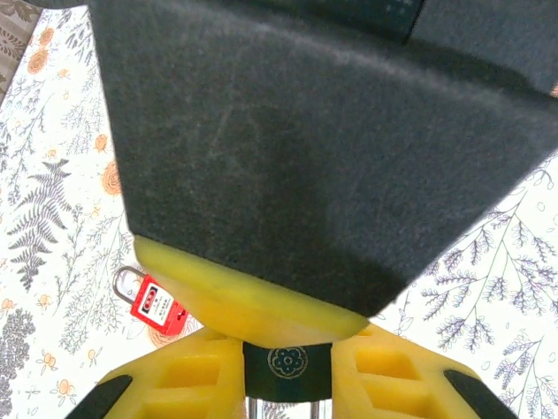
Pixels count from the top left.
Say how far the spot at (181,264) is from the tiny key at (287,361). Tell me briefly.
Around 5.0 cm.

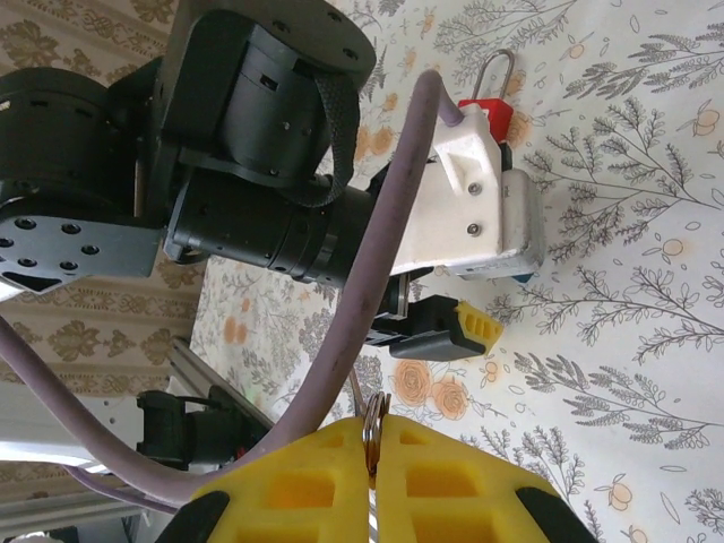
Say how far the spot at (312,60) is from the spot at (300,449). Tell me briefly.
Around 12.5 cm.

